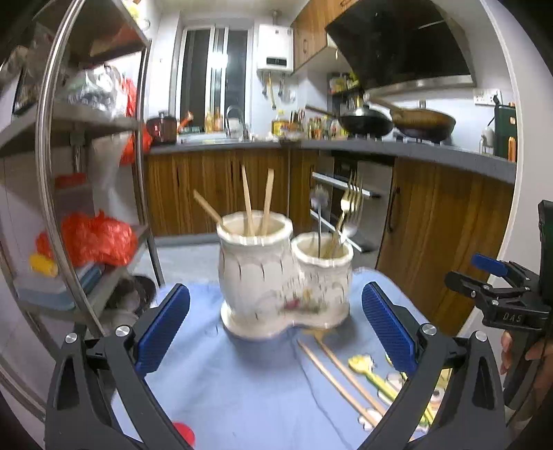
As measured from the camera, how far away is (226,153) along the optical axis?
142.5 centimetres

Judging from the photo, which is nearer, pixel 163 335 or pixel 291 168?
pixel 163 335

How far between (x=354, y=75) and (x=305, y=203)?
3.528 ft

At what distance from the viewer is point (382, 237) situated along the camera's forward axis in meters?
0.66

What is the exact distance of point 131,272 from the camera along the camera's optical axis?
1.20 meters

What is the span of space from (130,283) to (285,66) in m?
2.09

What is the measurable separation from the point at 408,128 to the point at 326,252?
2.483 ft

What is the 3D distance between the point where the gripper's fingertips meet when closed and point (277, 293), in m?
0.10

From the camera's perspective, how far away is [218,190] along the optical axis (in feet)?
4.95

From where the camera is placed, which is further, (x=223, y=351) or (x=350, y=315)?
(x=350, y=315)

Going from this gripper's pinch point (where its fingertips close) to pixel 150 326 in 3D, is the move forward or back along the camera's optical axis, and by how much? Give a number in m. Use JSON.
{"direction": "back", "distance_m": 0.062}

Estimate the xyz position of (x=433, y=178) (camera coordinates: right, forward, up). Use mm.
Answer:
(414, 430, 128)

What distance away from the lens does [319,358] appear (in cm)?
22.5

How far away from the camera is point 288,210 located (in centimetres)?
168.2

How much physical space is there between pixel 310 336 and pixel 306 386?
0.08m

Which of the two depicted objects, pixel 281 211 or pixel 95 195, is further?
pixel 281 211

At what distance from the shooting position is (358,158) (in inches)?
30.07

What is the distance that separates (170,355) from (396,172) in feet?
2.31

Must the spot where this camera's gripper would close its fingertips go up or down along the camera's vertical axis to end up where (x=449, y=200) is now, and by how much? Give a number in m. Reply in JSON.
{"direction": "up", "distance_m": 0.100}

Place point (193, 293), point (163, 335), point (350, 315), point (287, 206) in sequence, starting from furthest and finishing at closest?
point (287, 206), point (193, 293), point (350, 315), point (163, 335)

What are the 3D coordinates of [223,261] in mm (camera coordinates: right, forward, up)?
(-54, 221, -37)

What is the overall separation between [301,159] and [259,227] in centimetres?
116.6

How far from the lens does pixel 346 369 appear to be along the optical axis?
204 millimetres

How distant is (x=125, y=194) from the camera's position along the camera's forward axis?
3.930 ft

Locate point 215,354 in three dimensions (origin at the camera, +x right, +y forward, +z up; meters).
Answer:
(-0.073, 0.222, -0.158)

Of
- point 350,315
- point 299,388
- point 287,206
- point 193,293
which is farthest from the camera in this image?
point 287,206

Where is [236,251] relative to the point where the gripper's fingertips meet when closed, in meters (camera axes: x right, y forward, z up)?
(-0.037, 0.077, 0.011)
